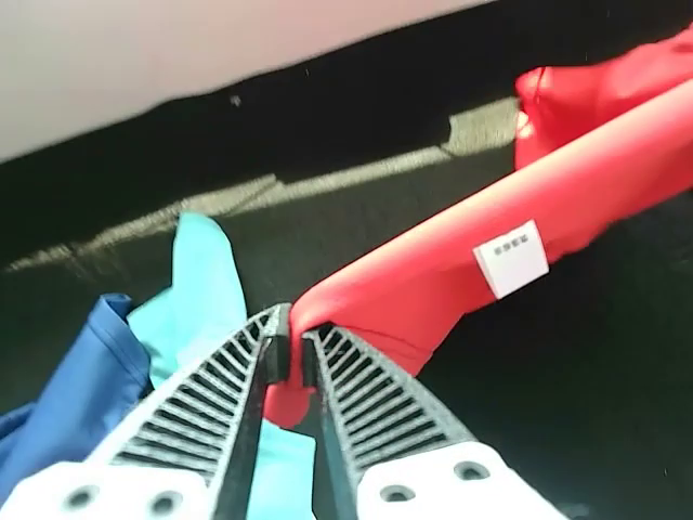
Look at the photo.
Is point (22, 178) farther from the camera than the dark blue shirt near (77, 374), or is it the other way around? point (22, 178)
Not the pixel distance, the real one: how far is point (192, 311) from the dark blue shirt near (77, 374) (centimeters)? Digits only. 8.4
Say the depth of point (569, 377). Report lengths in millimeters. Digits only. 330
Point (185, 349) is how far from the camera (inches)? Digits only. 13.2
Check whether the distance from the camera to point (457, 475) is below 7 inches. yes
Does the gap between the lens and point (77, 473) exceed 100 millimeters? no
